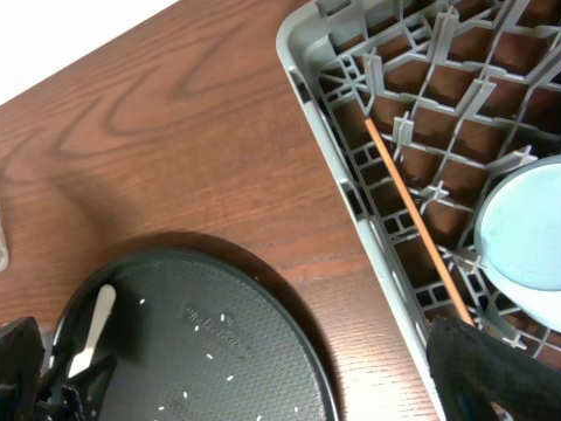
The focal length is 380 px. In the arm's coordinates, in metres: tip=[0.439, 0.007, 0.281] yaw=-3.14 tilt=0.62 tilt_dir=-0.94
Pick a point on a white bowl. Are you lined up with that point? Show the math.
White bowl: pixel (544, 227)
Going straight down, the gripper lands at: (352, 262)
Error right in the picture ≈ 0.122 m
Error up in the picture ≈ 0.033 m
Picture right, in the arm's axes = (cos(yaw), sin(yaw)) = (cos(-3.14), sin(-3.14)) = (-1.000, -0.002)
Picture up, in the arm's axes = (-sin(yaw), cos(yaw)) = (0.002, -1.000)
Move = error right × picture right + error up × picture up = 0.122 × (-1.000, -0.002) + 0.033 × (0.002, -1.000) = (-0.122, -0.033) m
New position = tip + move = (0.439, 0.007) + (-0.122, -0.033) = (0.317, -0.026) m
Distance to move = √((-0.122)² + (-0.033)²) = 0.126 m
Lined up (within 0.02 m)? 0.126 ≥ 0.02, so no
